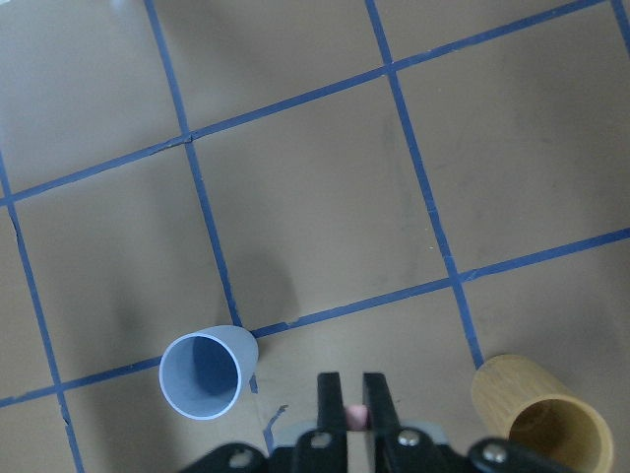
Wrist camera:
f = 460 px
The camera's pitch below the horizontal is 81 deg.
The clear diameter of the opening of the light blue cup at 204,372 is 72 mm.
